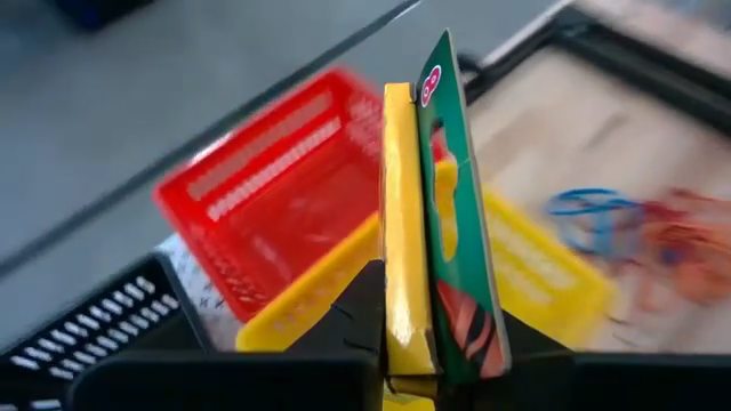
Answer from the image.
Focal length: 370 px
### checking depth order, the point at (496, 244) or the point at (416, 372) nearer the camera?
point at (416, 372)

### Could you check if the point at (672, 48) is closer to the camera than 110 centimetres?
yes

### Estimate the distance from the camera to the point at (11, 128). Measure in centimeters.
179.6

### How far back from the lens is the point at (70, 315) in centimeters?
21.0

### Say the depth of the point at (139, 259). Measure in centimeters.
21.8

